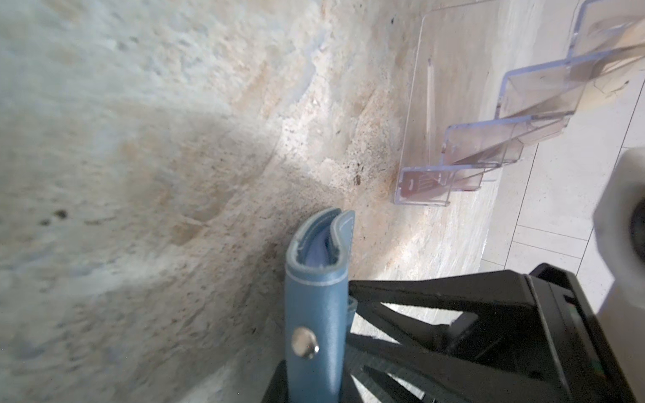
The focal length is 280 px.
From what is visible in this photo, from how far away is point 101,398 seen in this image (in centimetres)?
6.5

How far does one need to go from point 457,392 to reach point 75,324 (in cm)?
11.3

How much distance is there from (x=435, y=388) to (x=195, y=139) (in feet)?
0.365

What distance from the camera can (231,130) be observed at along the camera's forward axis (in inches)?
3.17

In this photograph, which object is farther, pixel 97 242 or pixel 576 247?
pixel 576 247

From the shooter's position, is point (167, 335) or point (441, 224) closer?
point (167, 335)

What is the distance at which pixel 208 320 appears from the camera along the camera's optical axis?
0.087 m

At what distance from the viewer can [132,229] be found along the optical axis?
0.064 metres

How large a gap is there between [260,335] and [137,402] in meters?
0.043

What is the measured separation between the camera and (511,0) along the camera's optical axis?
0.326m

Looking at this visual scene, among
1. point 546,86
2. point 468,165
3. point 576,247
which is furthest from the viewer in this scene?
point 576,247

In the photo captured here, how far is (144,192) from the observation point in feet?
0.213

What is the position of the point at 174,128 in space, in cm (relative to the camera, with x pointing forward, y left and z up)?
(6.8, 3.6, 1.6)

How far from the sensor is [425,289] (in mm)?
129

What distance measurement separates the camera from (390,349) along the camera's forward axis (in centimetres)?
11.1

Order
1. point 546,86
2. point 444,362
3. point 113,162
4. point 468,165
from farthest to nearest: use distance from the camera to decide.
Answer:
point 468,165 > point 546,86 > point 444,362 > point 113,162

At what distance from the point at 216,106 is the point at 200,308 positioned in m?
0.055

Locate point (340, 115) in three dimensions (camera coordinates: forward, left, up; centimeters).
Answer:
(12.0, -0.7, 3.3)

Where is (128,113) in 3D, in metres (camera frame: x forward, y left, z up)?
(0.060, 0.042, 0.018)

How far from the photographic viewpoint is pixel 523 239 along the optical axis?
26.11 inches

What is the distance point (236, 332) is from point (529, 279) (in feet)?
0.412

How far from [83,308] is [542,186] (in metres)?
0.779
